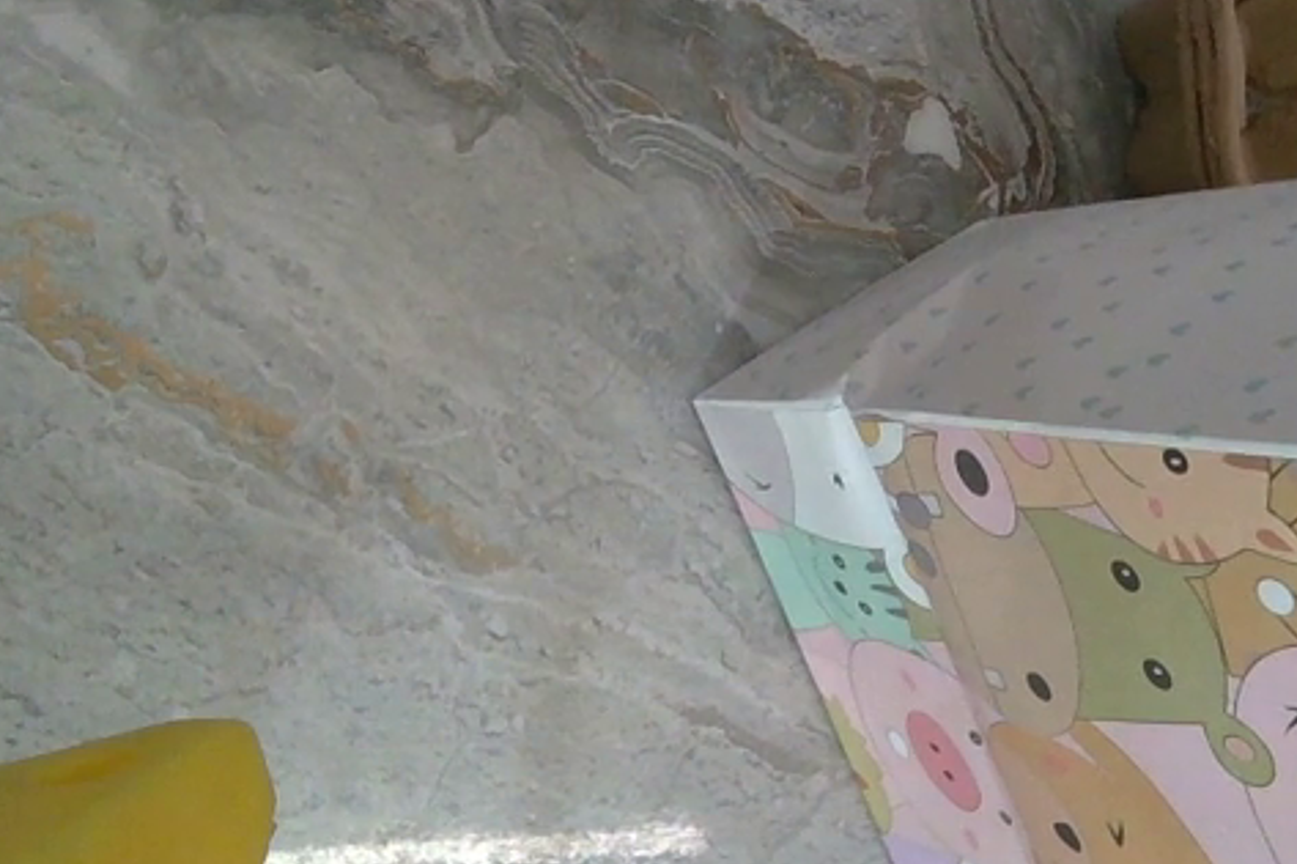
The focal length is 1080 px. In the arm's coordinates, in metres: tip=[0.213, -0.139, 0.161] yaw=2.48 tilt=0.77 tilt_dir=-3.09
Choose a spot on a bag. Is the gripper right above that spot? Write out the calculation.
Bag: at (1185, 626)
Going straight down, the gripper lands at: (358, 571)
Gap right in the image: about 0.092 m
Gap up in the image: about -0.002 m
Image right, in the arm's axes = (cos(yaw), sin(yaw)) = (cos(2.48), sin(2.48)) = (-0.789, 0.614)
Image up, in the arm's axes = (-sin(yaw), cos(yaw)) = (-0.614, -0.789)
Move = gap right * image right + gap up * image up = 0.092 * (-0.789, 0.614) + (-0.002) * (-0.614, -0.789) = (-0.071, 0.058) m
Target = tip + move = (0.213, -0.139) + (-0.071, 0.058) = (0.142, -0.081) m
Distance to move = sqrt((-0.071)^2 + 0.058^2) = 0.092 m
Lined up (within 0.02 m)? 0.092 >= 0.02, so no
